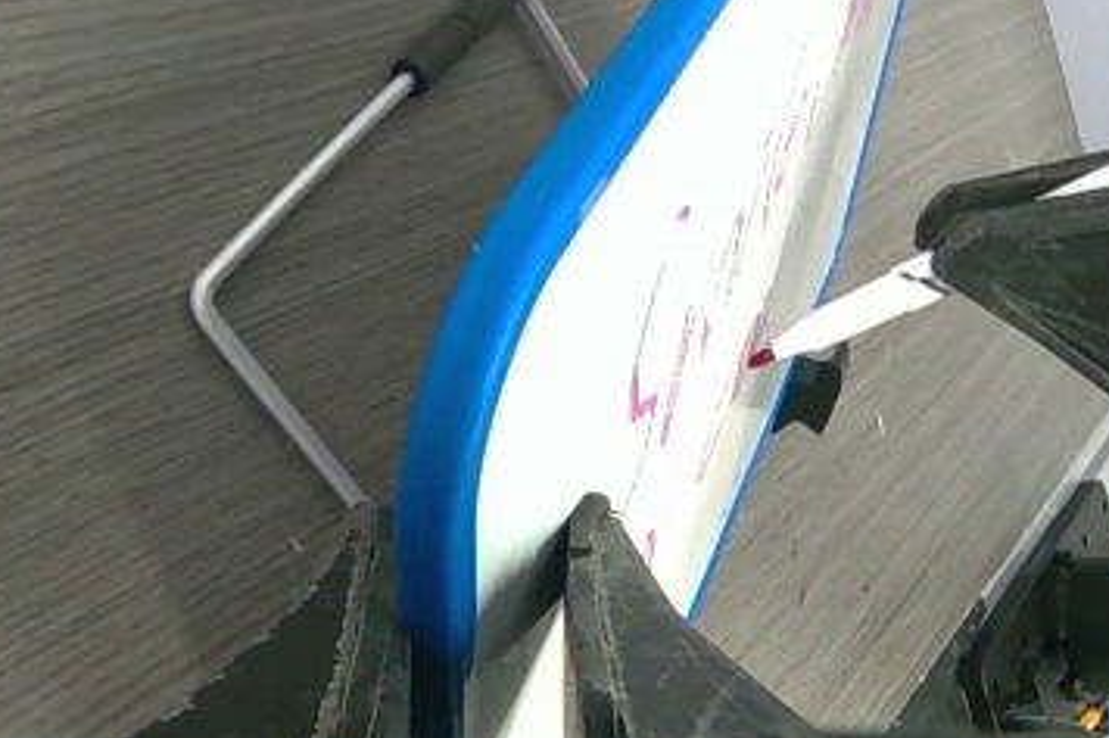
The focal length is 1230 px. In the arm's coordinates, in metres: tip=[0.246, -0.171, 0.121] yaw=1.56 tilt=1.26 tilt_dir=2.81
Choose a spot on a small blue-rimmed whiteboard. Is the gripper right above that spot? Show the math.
Small blue-rimmed whiteboard: pixel (524, 428)
Spot straight below the gripper: (64, 593)
Error right in the image ≈ -0.028 m (measured parallel to the ground, though from here the point appears right of the landing spot)
Error up in the image ≈ 0.004 m
Image right, in the arm's axes = (cos(yaw), sin(yaw)) = (cos(1.56), sin(1.56)) = (0.011, 1.000)
Image up, in the arm's axes = (-sin(yaw), cos(yaw)) = (-1.000, 0.011)
Move = error right * image right + error up * image up = -0.028 * (0.011, 1.000) + 0.004 * (-1.000, 0.011) = (-0.004, -0.028) m
Target = tip + move = (0.246, -0.171) + (-0.004, -0.028) = (0.242, -0.199) m
Length of the move = sqrt((-0.004)^2 + (-0.028)^2) = 0.028 m
Lined up (within 0.02 m)? 0.028 >= 0.02, so no
